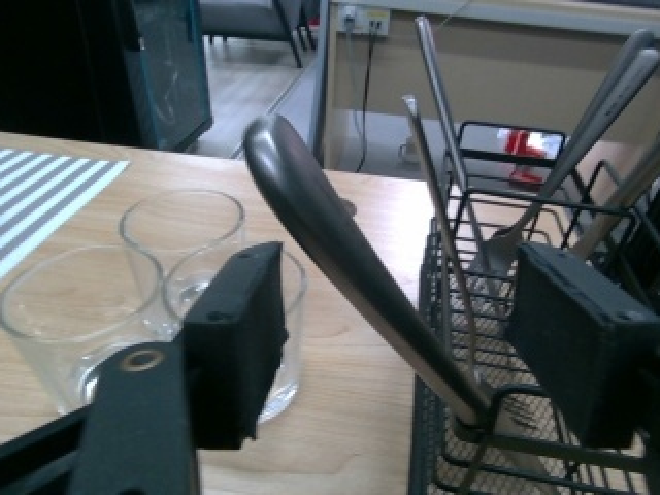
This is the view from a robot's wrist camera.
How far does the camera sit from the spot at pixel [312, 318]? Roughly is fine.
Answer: 34 cm
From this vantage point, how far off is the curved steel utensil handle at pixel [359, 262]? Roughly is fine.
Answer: 8 cm
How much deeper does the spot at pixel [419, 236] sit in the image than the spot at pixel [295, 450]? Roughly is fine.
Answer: 17 cm
